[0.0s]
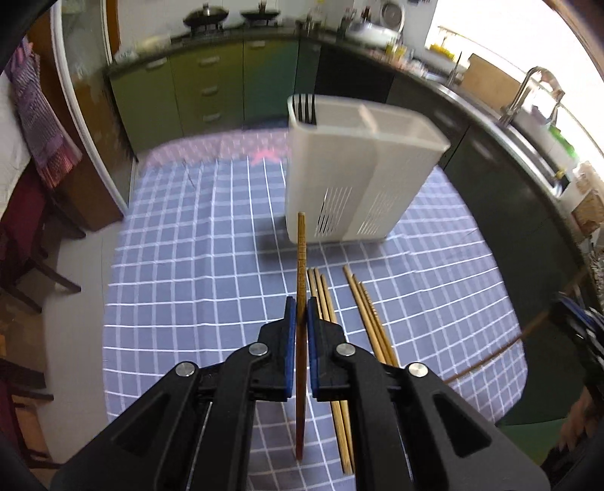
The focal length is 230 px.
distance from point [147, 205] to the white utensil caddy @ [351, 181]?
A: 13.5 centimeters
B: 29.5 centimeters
B
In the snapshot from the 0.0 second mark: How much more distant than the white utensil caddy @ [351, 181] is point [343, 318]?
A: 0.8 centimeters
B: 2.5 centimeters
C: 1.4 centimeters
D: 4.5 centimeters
D
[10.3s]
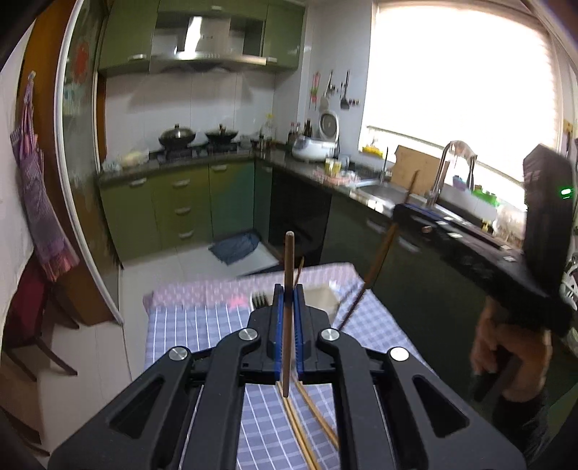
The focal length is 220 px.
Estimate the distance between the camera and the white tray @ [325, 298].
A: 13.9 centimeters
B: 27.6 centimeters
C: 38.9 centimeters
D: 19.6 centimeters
C
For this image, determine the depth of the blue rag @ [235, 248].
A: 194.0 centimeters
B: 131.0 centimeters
A
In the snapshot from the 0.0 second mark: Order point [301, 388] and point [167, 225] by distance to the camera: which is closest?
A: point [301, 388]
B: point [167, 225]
A
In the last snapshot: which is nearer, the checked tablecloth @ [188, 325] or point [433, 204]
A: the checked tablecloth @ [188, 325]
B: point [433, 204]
A
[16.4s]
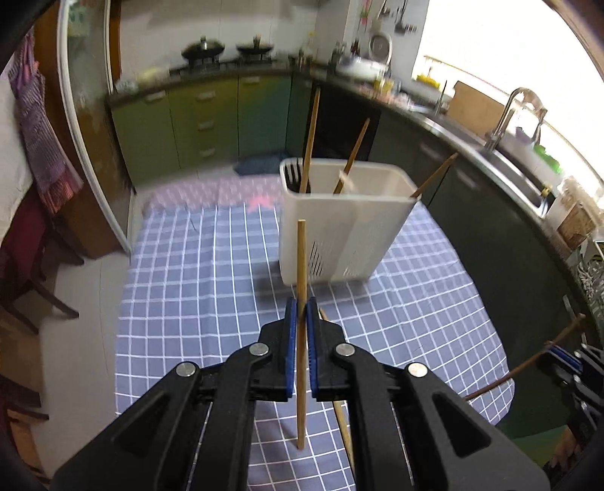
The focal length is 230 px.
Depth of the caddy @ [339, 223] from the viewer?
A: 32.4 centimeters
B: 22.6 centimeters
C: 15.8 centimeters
B
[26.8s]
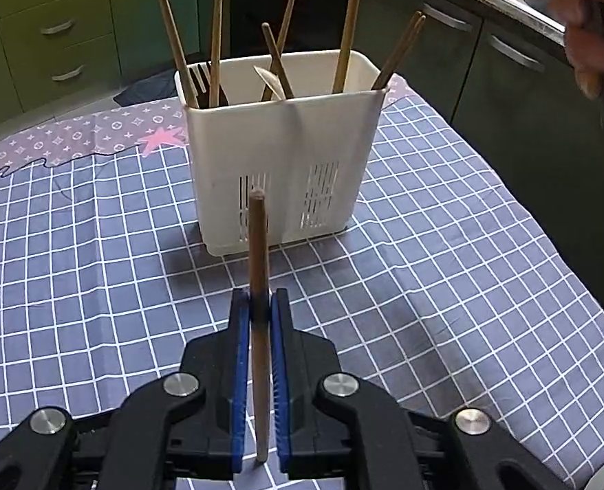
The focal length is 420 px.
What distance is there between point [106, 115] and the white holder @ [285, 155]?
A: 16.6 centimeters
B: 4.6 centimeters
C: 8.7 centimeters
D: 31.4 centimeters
D
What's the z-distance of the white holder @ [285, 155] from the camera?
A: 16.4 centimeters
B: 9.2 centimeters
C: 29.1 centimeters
C
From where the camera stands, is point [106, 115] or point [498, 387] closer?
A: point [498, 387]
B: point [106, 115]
A
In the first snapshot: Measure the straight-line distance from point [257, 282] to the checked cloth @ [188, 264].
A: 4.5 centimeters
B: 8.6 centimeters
B
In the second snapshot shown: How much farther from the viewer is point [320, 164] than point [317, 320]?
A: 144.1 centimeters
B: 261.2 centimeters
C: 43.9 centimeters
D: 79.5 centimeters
A
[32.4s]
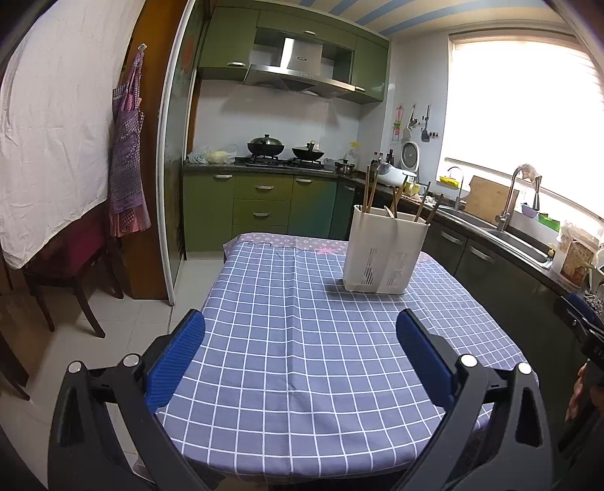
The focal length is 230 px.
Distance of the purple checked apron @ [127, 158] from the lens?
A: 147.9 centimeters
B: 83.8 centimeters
B
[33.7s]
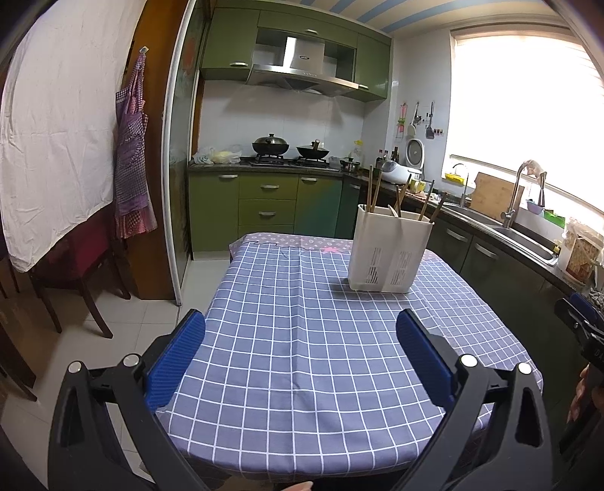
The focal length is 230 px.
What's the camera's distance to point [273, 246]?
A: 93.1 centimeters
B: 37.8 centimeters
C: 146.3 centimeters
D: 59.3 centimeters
D
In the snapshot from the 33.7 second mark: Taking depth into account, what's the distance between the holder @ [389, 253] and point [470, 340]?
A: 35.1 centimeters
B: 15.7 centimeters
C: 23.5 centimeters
C
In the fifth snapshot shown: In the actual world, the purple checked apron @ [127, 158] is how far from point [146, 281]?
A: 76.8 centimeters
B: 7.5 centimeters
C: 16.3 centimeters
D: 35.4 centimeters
A
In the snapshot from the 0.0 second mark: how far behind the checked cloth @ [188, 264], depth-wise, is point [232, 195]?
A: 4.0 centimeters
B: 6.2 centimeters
B
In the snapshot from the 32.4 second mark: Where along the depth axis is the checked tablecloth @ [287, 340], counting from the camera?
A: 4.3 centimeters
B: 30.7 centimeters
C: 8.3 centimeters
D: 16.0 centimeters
B
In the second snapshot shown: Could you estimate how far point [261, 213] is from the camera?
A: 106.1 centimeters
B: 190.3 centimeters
B
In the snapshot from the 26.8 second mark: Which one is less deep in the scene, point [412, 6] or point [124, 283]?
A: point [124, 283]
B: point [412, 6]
A
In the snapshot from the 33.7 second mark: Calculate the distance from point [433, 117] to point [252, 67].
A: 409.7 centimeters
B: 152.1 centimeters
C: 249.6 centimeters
B
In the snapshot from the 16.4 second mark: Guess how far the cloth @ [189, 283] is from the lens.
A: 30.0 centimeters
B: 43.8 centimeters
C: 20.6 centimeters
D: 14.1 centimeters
A
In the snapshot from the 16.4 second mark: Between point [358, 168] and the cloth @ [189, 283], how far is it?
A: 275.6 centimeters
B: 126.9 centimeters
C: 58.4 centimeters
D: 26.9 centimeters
D
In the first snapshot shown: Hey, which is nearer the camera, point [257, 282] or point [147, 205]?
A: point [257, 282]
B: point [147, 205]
A
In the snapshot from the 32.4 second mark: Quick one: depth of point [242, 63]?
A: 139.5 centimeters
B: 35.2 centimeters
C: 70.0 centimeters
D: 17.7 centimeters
A
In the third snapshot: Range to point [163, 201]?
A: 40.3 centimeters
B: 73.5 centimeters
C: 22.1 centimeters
A
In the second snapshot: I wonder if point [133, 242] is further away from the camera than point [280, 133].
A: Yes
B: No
B
